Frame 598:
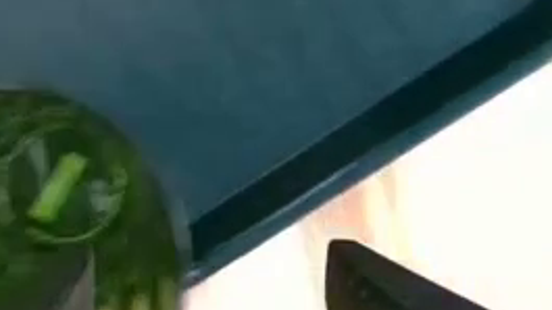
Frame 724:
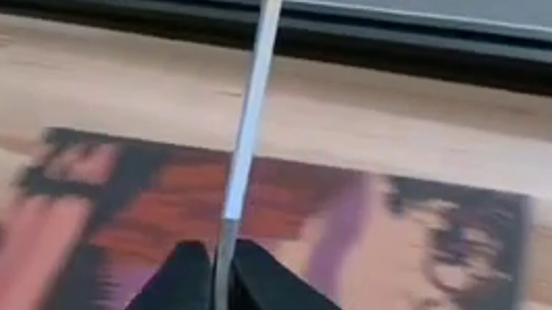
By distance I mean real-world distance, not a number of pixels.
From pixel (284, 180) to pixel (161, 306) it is 8.4 in.
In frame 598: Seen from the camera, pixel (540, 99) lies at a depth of 13.6 in.
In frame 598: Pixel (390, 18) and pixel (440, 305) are 10.0 in apart.
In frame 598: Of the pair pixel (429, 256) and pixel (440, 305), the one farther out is pixel (429, 256).
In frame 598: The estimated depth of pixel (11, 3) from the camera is 11.4 in.
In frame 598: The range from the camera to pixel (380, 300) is 3.5 in.
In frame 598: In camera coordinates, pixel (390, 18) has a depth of 12.8 in.
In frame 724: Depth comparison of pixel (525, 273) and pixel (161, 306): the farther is pixel (525, 273).
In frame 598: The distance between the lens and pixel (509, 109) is 13.5 in.
